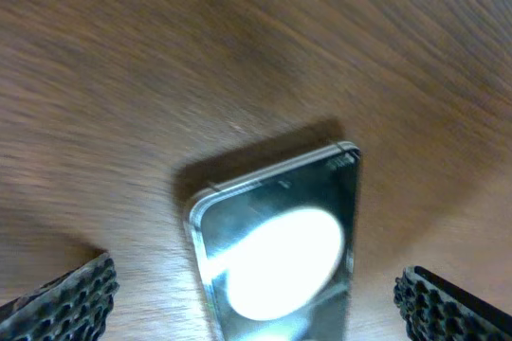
What's the left/right, up/down, in/out move that gets the jaws onto the phone at column 268, row 221? Measure in m. Tell me briefly. -> You'd move 0.003 meters right, 0.003 meters up and 0.026 meters forward.
